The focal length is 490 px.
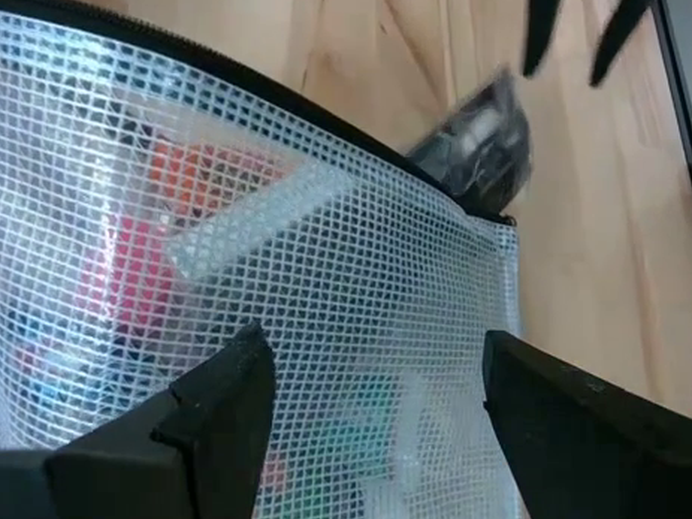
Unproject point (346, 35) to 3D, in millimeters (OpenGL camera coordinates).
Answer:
(0, 132, -285)

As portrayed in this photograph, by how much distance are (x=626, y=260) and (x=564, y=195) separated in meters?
0.058

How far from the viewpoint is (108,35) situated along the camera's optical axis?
9.4 cm

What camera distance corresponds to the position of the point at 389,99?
0.927ft

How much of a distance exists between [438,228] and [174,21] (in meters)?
0.183

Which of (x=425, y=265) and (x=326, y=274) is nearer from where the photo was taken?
(x=326, y=274)

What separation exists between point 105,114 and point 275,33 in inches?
7.73

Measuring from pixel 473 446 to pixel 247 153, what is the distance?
0.524 feet

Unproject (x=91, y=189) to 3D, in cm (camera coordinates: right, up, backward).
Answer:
(-5.4, 1.5, -10.2)

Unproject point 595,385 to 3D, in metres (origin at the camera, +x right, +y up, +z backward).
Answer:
(0.040, -0.020, -0.078)

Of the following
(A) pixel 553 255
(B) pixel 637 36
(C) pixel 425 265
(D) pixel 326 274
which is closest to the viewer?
(D) pixel 326 274

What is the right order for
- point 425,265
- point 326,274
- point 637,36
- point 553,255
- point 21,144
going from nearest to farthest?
1. point 21,144
2. point 326,274
3. point 425,265
4. point 553,255
5. point 637,36

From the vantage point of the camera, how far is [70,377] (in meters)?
0.107

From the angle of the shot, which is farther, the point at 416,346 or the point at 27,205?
the point at 416,346

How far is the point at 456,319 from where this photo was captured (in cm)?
19.4

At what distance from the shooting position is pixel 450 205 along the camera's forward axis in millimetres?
182

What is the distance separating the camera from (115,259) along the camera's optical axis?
0.346 ft

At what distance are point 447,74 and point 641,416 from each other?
0.902 feet

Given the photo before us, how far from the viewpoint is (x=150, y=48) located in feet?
0.314

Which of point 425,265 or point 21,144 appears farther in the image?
point 425,265

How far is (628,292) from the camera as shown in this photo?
0.993 ft

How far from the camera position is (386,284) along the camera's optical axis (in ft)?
0.519
